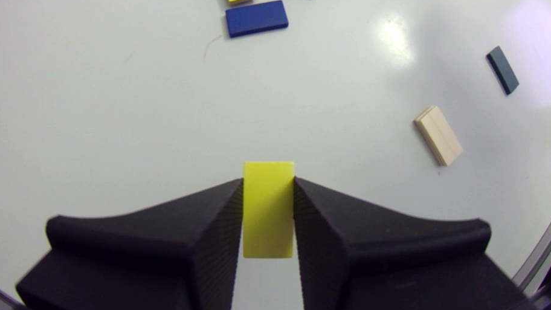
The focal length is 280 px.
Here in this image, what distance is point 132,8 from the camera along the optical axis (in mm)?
177

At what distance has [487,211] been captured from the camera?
0.172 m

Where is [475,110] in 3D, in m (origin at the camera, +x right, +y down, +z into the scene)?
(0.162, -0.029, 0.176)

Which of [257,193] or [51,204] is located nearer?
[257,193]

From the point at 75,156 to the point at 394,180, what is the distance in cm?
23.1

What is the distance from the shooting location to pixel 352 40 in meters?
0.178

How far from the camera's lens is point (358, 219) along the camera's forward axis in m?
0.070

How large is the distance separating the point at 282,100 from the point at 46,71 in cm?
21.1

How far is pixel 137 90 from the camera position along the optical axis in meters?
0.173

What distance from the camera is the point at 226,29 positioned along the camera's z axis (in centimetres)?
17.7

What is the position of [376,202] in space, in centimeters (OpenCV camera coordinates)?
(6.6, 3.3, 17.1)

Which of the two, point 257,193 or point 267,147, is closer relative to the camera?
point 257,193

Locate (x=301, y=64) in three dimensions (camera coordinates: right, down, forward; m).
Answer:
(0.018, -0.060, 0.176)

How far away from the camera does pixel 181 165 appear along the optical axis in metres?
0.171

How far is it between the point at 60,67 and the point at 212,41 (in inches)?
5.56

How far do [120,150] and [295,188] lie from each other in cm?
12.6

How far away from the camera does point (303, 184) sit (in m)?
0.118

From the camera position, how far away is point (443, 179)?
173mm

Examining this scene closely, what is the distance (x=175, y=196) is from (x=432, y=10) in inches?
9.72

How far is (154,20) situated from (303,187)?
6.60 inches
